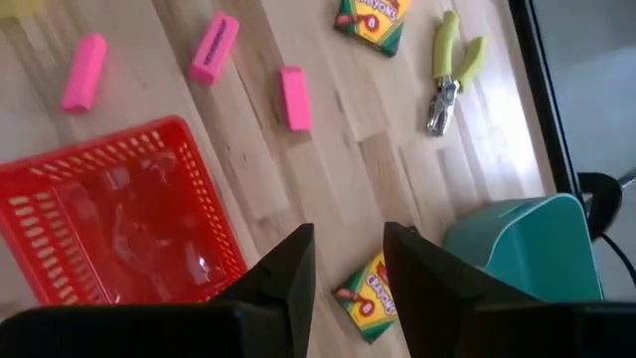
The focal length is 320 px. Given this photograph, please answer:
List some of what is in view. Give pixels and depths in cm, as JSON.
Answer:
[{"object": "crayon box", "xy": [370, 293], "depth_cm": 33.3}]

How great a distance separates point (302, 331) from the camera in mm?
78

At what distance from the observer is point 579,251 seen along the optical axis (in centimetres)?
38.5

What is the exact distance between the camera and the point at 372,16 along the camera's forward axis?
325 mm

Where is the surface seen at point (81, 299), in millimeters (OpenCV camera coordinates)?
(-172, 85, 227)

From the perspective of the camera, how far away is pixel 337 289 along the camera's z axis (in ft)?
1.071

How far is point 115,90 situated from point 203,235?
0.432ft

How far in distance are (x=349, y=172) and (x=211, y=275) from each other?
0.531ft

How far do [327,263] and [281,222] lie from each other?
6.5 cm

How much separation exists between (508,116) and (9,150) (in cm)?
50.3

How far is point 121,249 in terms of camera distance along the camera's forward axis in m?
0.251

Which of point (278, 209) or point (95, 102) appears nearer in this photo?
point (95, 102)

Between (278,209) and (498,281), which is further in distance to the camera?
(278,209)

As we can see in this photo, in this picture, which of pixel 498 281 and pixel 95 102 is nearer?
pixel 498 281

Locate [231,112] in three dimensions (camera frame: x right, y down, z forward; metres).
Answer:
(-0.081, -0.059, 0.283)

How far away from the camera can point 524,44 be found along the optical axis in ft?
1.364

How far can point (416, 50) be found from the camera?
0.359m

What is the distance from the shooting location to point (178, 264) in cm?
26.9
